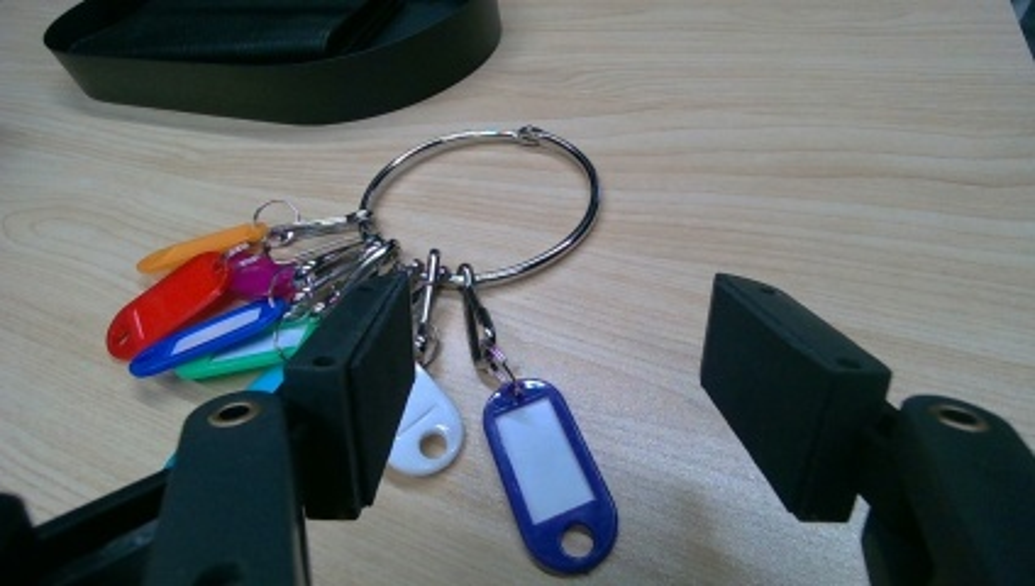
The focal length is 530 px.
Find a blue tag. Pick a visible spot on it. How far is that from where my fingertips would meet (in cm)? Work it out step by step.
Where the fingertips would meet: pixel (558, 323), depth ≈ 11.2 cm
Blue tag: pixel (557, 494), depth ≈ 11.8 cm
Ahead = object depth - fingertip depth = 11.8 - 11.2 = 0.6 cm
Right of the fingertips ≈ 0.0 cm
Down from the fingertips ≈ 3.9 cm
Distance = sqrt(ahead^2 + right^2 + down^2) = sqrt(0.6^2 + 0.0^2 + 3.9^2) = 3.9 cm
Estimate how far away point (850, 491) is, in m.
0.07
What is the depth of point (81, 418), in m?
0.16
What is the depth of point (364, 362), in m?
0.07
